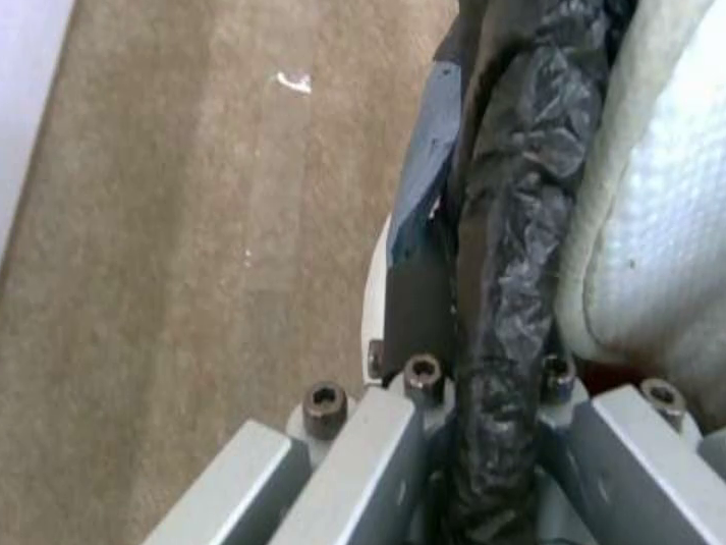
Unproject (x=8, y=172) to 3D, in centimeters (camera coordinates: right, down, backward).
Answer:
(-30.4, -6.5, -45.9)

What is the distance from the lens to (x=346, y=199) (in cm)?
50.6

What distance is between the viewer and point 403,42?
1.820 ft

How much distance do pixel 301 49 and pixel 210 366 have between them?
26.6 centimetres

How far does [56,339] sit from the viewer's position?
45.8cm

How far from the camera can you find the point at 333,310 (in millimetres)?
478

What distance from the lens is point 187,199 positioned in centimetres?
49.6

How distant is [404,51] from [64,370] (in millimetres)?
401

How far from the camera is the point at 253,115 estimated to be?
52.2 centimetres

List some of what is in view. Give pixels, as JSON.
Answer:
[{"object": "black bag", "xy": [508, 222]}]

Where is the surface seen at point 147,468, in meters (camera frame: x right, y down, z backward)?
(-0.177, 0.121, -0.438)

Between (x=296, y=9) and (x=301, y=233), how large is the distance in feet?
0.657

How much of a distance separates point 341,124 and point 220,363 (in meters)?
0.214

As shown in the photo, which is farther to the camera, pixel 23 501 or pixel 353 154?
pixel 353 154

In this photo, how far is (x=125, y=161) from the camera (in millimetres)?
502

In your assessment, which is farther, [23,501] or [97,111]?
[97,111]

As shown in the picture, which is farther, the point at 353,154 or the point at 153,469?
the point at 353,154

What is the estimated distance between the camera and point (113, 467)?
43.7cm
